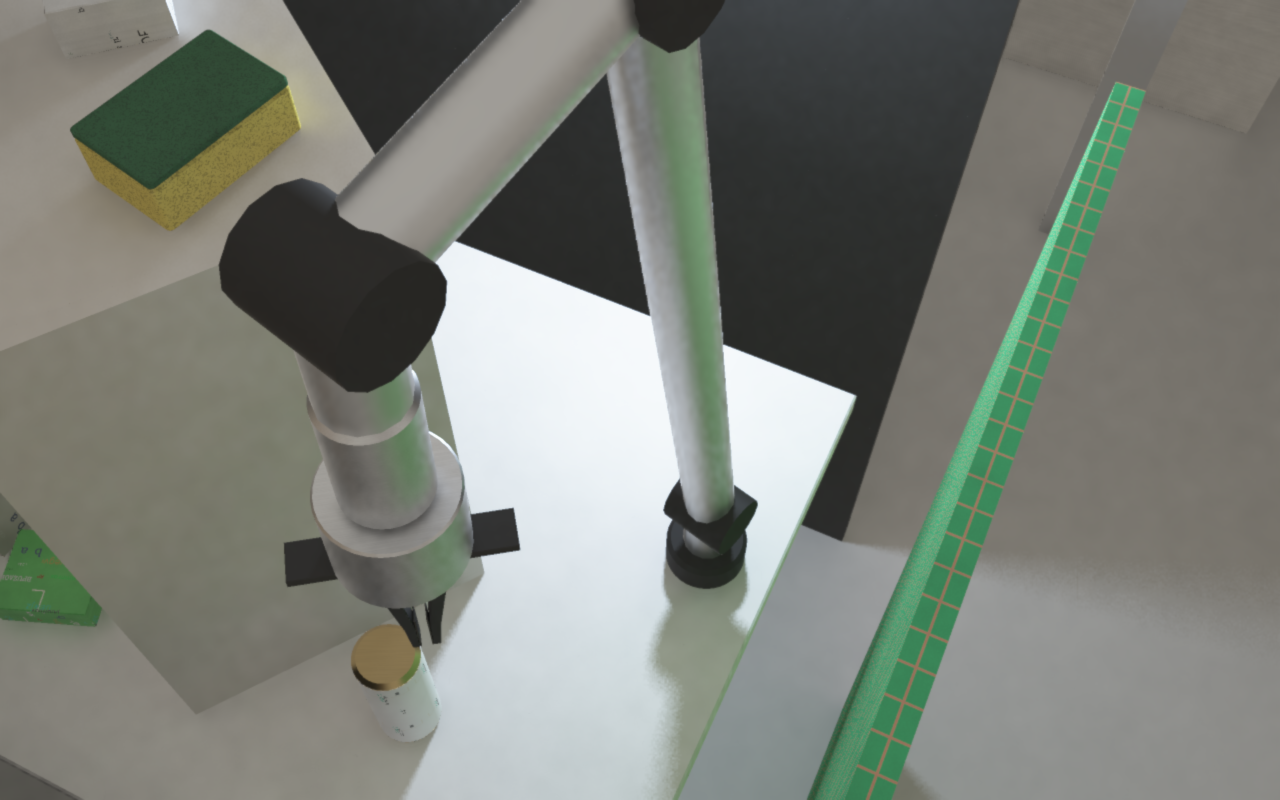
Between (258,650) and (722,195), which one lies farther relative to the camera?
(722,195)

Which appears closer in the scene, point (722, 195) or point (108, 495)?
point (108, 495)

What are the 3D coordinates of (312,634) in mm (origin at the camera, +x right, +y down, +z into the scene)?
(-274, 197, 1068)

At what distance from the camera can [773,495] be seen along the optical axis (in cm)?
118.9

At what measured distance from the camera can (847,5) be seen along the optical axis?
1.223 meters

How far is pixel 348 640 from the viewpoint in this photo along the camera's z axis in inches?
43.68

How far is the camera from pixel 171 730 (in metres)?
1.066

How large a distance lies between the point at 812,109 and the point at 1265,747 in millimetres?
1237

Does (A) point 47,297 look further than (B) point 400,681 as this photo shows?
No

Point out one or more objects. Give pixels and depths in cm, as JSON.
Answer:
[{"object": "box", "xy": [43, 587], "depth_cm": 110.4}]

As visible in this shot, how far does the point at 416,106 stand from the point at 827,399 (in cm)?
72.6

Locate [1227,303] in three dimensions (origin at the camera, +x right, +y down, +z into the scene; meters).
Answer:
(1.074, -0.176, 2.330)

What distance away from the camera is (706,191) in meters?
0.639

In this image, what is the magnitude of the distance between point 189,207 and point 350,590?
9.47 inches

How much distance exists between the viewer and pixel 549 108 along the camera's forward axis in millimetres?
474

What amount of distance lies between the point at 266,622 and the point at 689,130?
0.614 meters

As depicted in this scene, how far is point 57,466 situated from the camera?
745 mm

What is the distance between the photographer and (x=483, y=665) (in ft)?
3.604
